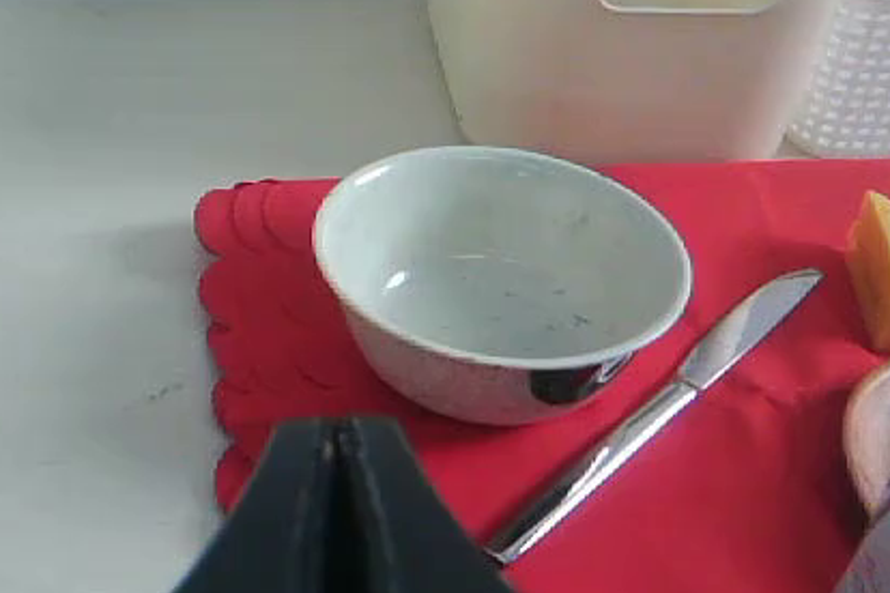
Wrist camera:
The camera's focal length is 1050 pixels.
I need the approach-axis distance from the fingertips to the knife. Roughly is fine.
=> Around 10 inches
I need the approach-axis distance from the fingertips to the bowl at pixel (497, 278). Roughly is fine.
=> Around 11 inches
Right or left: which way to slide the gripper toward the bowl at pixel (497, 278)?
=> Right
Checking alignment with the knife: does the arm go left or right?
=> Right
